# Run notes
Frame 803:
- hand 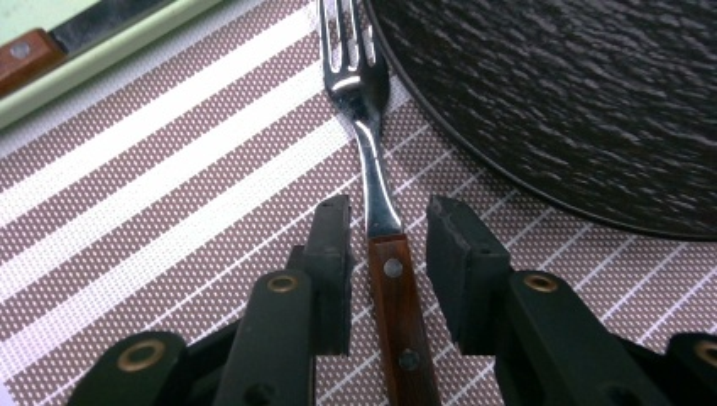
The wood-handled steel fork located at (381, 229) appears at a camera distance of 3.9 inches.
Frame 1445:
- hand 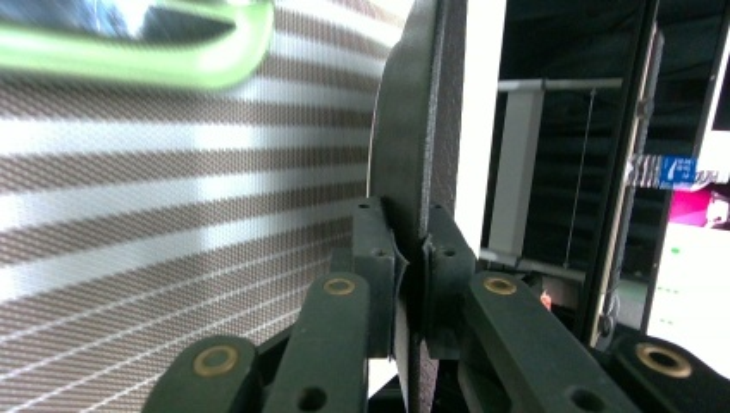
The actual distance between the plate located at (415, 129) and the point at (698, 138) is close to 58.2 inches.
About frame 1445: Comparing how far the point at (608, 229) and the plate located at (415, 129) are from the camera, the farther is the point at (608, 229).
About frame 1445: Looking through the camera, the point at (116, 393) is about 5.7 inches away.
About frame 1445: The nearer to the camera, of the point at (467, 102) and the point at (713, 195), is the point at (467, 102).
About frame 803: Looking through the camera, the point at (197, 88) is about 5.3 inches away.
